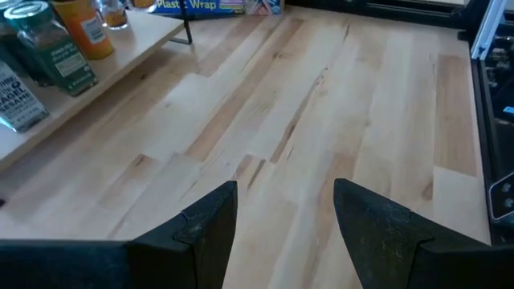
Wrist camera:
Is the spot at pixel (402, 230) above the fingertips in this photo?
No.
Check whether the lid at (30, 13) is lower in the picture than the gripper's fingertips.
No.
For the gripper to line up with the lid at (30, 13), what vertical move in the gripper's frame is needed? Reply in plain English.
97 millimeters up.
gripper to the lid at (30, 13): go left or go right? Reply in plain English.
Left.
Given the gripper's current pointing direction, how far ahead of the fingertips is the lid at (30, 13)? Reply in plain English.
221 millimeters from the fingertips.
